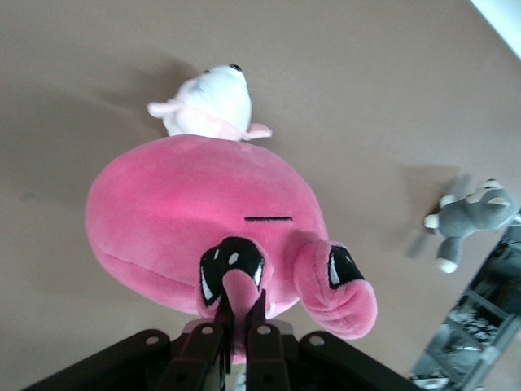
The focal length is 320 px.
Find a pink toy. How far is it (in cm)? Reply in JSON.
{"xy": [196, 217], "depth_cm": 19.0}
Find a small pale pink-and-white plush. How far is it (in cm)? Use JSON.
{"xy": [210, 106], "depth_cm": 39.1}
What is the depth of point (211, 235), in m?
0.19
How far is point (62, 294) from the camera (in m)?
0.57
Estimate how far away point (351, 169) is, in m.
0.72
